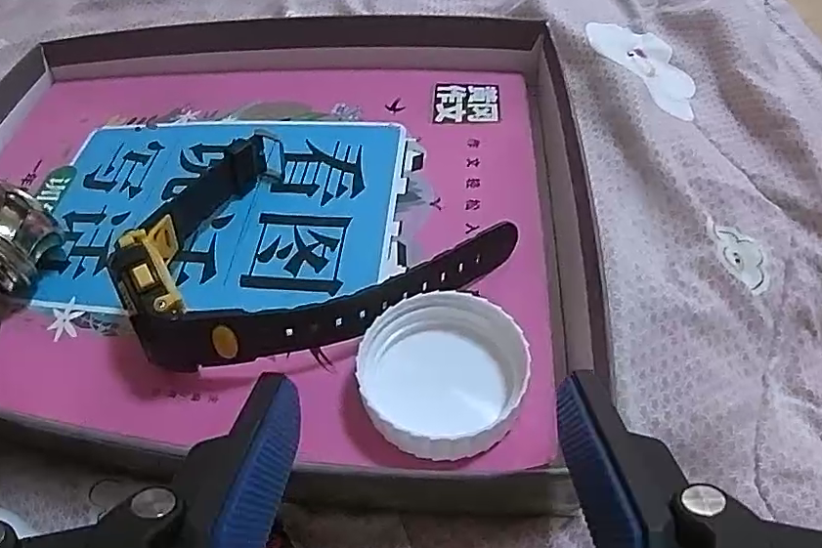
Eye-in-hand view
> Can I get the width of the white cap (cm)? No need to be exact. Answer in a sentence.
The white cap is approximately 5 cm in width.
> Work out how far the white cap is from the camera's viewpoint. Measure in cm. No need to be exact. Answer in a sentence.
The camera is separated from the white cap by 17 cm.
